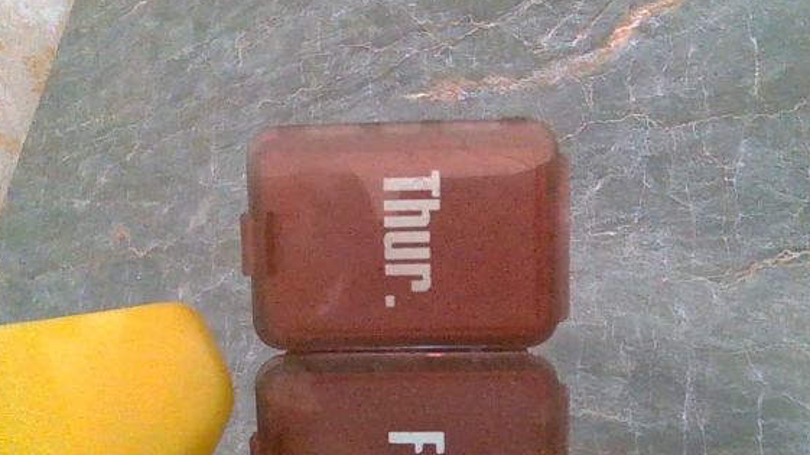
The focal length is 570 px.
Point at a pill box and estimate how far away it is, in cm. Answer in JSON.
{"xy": [394, 236], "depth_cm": 6.8}
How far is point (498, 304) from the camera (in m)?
0.07
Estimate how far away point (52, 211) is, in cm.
40.9
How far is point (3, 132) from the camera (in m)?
0.48
